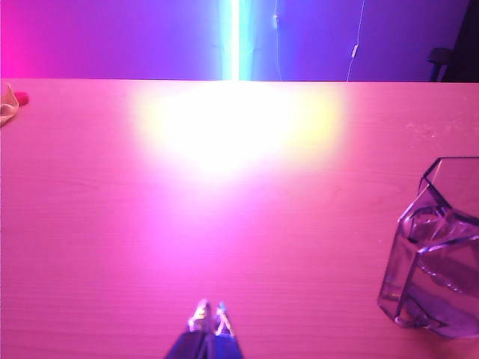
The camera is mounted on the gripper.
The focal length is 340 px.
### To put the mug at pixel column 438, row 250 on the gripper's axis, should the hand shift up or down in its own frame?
down

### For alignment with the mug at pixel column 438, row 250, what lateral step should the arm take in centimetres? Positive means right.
+10.7

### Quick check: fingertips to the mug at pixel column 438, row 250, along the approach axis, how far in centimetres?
7.2

